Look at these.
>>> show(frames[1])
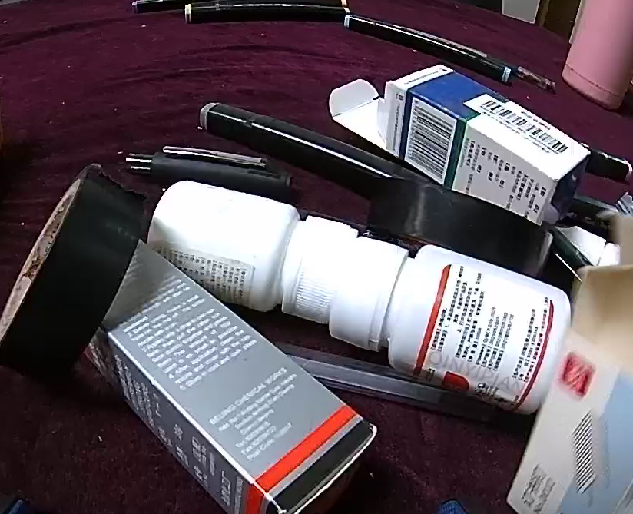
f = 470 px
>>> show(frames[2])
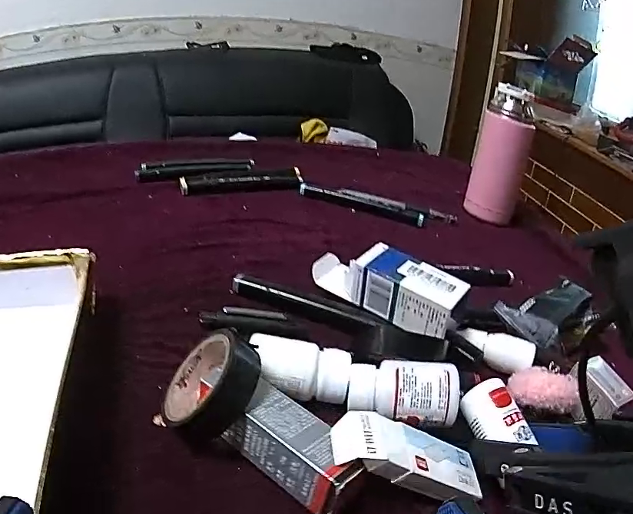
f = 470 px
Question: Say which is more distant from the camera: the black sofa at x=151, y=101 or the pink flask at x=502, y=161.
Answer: the black sofa

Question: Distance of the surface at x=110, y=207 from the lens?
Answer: approx. 0.482 metres

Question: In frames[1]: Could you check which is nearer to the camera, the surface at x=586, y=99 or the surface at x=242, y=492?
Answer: the surface at x=242, y=492

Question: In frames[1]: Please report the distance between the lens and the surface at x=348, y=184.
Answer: approx. 0.206 metres

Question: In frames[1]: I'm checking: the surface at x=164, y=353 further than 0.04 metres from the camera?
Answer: yes

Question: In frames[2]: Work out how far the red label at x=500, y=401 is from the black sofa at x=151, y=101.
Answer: approx. 1.415 metres

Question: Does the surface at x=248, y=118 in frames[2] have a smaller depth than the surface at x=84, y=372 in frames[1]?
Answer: no

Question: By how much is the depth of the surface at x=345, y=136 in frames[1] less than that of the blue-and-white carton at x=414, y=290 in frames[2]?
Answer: 0.076 metres

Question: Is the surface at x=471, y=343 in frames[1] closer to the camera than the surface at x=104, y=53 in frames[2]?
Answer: yes

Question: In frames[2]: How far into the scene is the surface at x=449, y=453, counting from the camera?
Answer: approx. 0.228 metres

